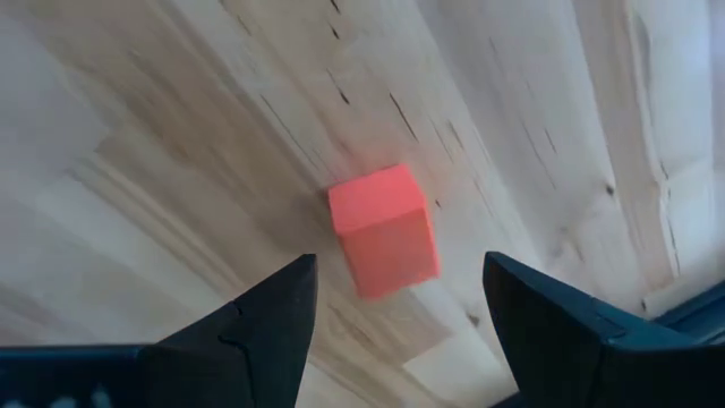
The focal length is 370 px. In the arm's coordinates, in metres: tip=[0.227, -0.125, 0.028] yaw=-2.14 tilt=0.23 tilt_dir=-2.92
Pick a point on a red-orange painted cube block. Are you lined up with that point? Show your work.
Red-orange painted cube block: at (381, 220)
Going straight down, the gripper lands at: (395, 241)
Error right in the image: about -0.004 m
Error up in the image: about 0.008 m
Image right, in the arm's axes = (cos(yaw), sin(yaw)) = (cos(-2.14), sin(-2.14)) = (-0.539, -0.842)
Image up, in the arm's axes = (-sin(yaw), cos(yaw)) = (0.842, -0.539)
Move = error right * image right + error up * image up = -0.004 * (-0.539, -0.842) + 0.008 * (0.842, -0.539) = (0.009, -0.001) m
Target = tip + move = (0.227, -0.125) + (0.009, -0.001) = (0.236, -0.126) m
Length of the move = sqrt(0.009^2 + (-0.001)^2) = 0.009 m
Lined up (within 0.02 m)? 0.009 < 0.02, so yes
